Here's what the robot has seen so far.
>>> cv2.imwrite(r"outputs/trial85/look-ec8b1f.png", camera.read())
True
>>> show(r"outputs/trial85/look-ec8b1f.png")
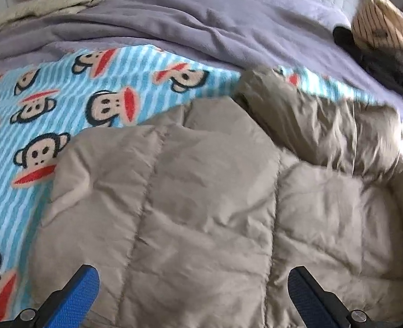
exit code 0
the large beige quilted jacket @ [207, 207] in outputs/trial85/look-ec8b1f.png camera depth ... 6 inches
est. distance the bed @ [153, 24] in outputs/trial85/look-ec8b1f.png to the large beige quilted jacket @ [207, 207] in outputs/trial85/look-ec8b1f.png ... 16 inches
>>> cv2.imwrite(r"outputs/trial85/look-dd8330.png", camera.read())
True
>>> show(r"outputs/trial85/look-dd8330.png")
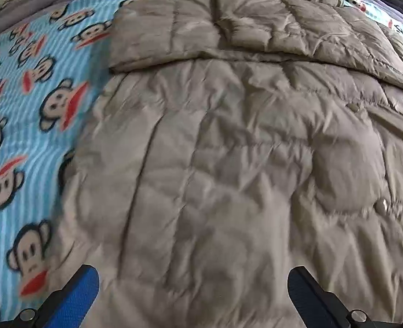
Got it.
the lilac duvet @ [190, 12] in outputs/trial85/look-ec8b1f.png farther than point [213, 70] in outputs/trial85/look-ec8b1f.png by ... 6 inches
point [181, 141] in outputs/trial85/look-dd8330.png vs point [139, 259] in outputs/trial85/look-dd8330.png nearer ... Point [139, 259] in outputs/trial85/look-dd8330.png
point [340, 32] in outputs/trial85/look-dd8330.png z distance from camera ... 9 inches
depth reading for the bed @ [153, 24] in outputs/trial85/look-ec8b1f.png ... 15 inches
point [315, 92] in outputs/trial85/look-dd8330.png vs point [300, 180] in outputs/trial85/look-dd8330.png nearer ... Point [300, 180] in outputs/trial85/look-dd8330.png
